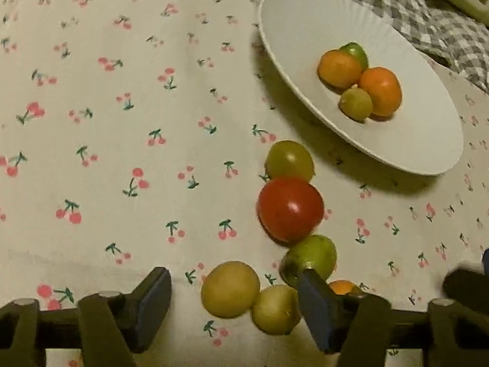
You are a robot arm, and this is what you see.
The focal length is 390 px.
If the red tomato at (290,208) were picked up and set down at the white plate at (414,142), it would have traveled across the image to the right.
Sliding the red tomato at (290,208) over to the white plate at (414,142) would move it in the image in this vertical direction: up.
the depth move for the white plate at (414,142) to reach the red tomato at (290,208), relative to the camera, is closer
